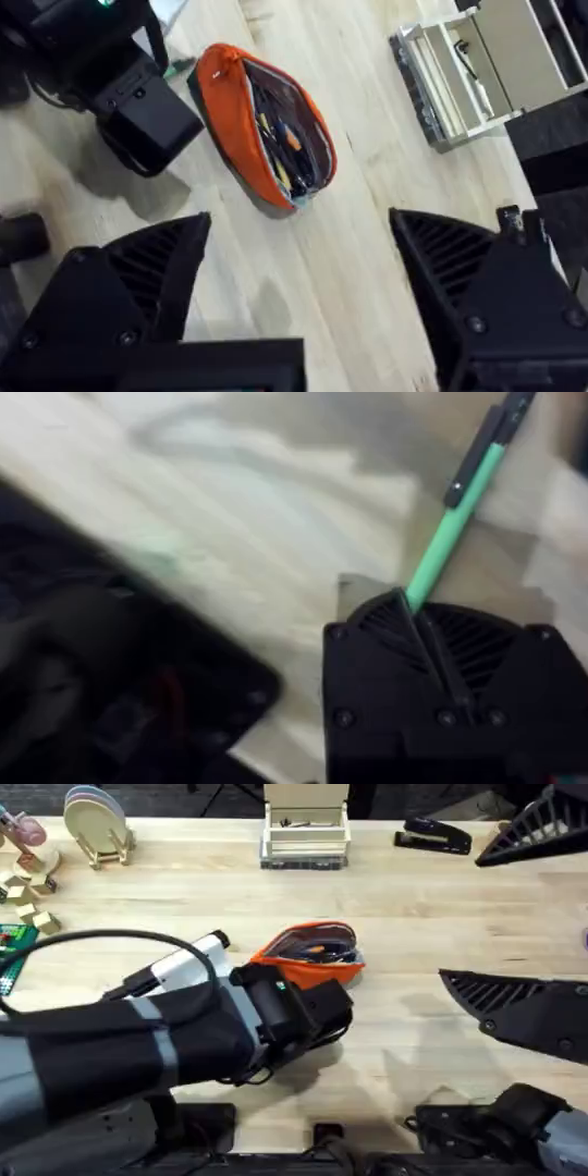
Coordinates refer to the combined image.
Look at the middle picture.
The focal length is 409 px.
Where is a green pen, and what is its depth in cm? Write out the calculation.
Position in the image: (453, 521)
Edge pixels: (450, 484), (479, 499)
Apparent size = √((479 - 450)² + (499 - 484)²) = 33 px
True size ≈ 1.4 cm
Depth = focal length × true size / apparent size = 409 × 1.4 / 33 = 17.4 cm
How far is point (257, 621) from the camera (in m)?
0.225
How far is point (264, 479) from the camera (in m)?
0.198
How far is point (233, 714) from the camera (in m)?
0.238
